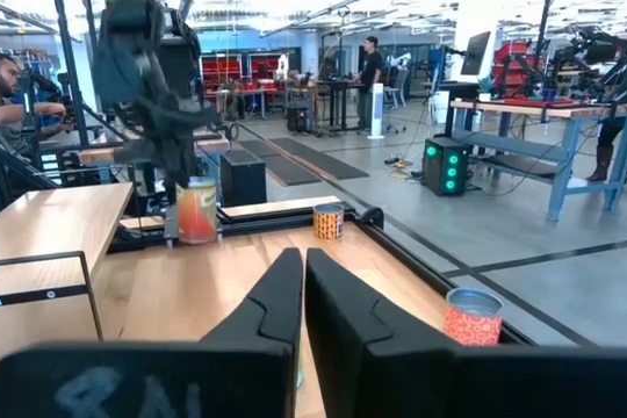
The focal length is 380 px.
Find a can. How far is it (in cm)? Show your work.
Location: (196, 197)
Edge pixels: (196, 178), (196, 243)
Apparent size = 243 − 178 = 65 px
True size ≈ 14.1 cm
Distance = focal length × true size ÷ apparent size = 380 × 14.1 ÷ 65 = 82.4 cm
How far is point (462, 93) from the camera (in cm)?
360.0
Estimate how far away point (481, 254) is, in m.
2.510
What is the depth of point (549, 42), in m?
3.351
